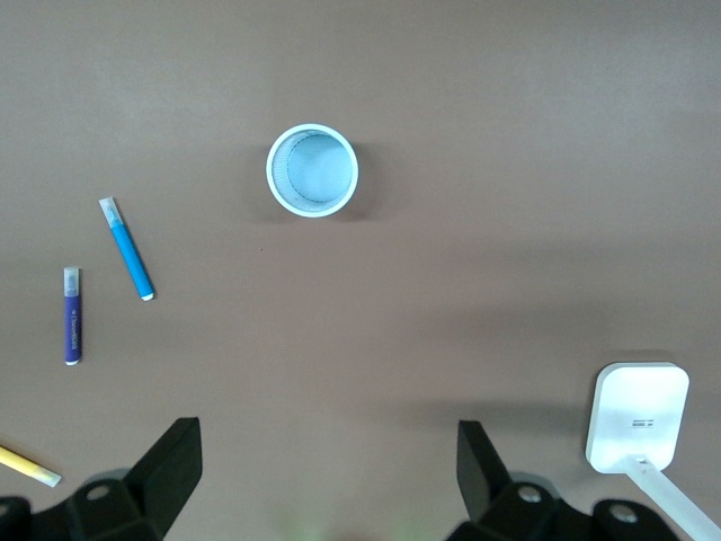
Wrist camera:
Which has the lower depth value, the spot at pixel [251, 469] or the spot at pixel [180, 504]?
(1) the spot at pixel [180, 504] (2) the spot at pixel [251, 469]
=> 1
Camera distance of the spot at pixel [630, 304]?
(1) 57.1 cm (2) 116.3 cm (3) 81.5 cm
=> 1
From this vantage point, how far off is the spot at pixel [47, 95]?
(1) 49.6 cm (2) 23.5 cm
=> 1
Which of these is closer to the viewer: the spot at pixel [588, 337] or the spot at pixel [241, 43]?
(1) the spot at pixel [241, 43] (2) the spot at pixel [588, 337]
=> 1
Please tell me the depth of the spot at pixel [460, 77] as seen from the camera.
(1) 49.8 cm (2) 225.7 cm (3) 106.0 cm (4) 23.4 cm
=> 1
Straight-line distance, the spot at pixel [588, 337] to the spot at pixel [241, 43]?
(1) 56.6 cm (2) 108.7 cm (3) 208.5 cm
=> 1
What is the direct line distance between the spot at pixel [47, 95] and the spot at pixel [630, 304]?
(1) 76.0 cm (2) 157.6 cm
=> 1
